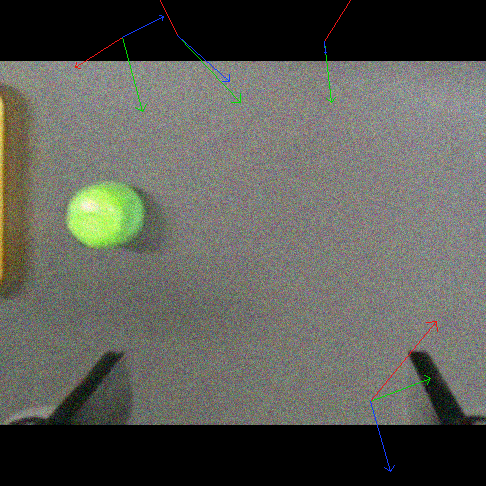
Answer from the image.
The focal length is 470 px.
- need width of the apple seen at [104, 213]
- ~86 mm
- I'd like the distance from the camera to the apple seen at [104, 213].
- ~497 mm
